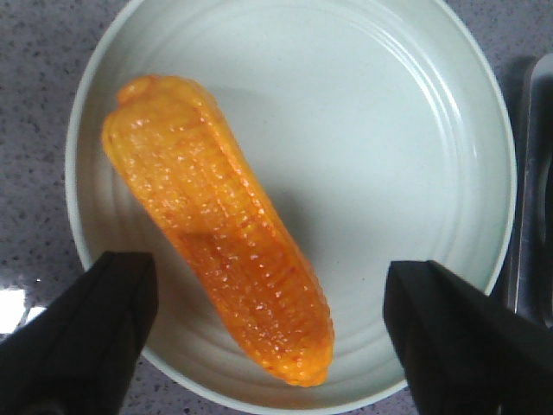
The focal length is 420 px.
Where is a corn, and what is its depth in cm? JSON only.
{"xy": [168, 138], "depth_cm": 13.9}
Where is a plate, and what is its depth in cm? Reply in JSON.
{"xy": [364, 107], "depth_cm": 21.1}
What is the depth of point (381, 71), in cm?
21.3
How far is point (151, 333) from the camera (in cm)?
15.8
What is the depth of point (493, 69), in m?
0.25
